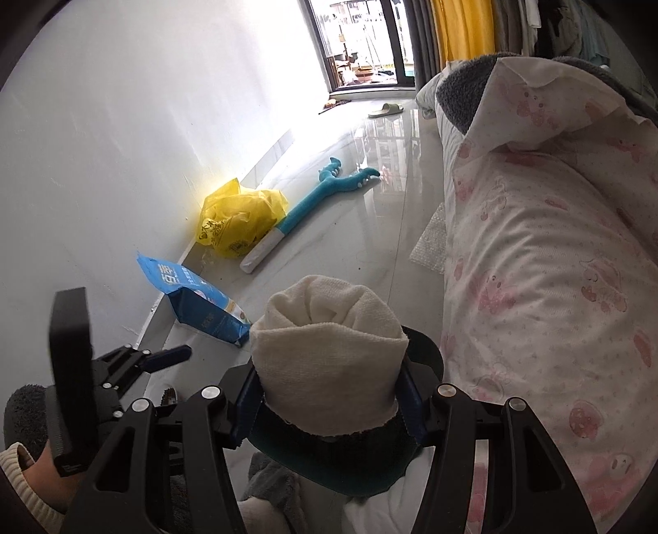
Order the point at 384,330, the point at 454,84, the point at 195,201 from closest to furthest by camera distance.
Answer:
the point at 384,330 → the point at 454,84 → the point at 195,201

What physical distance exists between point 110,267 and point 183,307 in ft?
1.20

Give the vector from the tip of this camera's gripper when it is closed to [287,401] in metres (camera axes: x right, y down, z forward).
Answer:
(-0.018, 0.014, -0.036)

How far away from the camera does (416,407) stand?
0.239 ft

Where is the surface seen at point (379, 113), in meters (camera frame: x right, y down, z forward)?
(0.332, -1.058, 1.370)

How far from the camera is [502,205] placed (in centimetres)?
20.9

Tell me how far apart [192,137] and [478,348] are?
1.03 m

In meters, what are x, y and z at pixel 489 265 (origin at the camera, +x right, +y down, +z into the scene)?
(0.156, -0.011, 0.210)

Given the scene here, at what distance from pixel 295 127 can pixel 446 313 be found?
1.50m

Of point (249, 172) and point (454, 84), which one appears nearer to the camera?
point (454, 84)

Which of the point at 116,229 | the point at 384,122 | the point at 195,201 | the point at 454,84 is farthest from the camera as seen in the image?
the point at 384,122

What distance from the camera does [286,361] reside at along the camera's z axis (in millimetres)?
91

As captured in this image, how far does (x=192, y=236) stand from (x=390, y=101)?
168.8cm

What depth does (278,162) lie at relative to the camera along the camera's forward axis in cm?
126.1

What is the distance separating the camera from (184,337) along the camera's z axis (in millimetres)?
735

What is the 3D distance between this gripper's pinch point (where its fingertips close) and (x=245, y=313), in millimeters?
660

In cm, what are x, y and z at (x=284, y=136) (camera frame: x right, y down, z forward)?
(-25.2, -81.4, 129.4)

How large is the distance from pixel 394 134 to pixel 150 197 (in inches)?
46.98

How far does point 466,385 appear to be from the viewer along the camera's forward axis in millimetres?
187

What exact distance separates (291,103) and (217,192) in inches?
36.73

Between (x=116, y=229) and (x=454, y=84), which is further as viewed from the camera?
(x=116, y=229)

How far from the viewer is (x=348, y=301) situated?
10.5 centimetres

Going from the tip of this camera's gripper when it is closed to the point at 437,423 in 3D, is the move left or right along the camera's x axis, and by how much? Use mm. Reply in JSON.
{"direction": "right", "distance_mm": 32}

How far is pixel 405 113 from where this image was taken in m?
1.35

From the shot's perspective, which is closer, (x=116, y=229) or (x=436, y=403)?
(x=436, y=403)

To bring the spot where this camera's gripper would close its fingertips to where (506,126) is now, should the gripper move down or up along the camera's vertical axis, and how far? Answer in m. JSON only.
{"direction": "up", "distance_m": 0.201}

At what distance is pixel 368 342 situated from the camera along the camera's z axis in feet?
0.30
